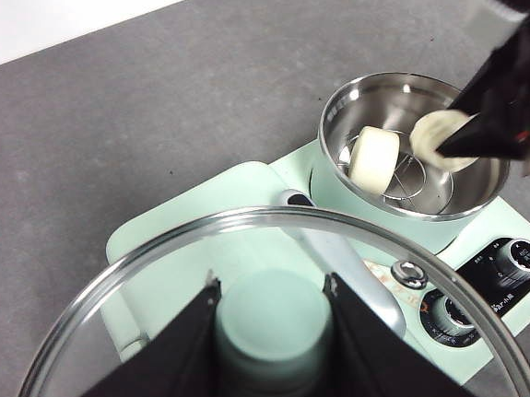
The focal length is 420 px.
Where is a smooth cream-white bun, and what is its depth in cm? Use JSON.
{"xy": [374, 153], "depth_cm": 36.6}
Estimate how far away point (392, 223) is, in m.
0.324
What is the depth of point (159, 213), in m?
0.360
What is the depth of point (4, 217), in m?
0.449
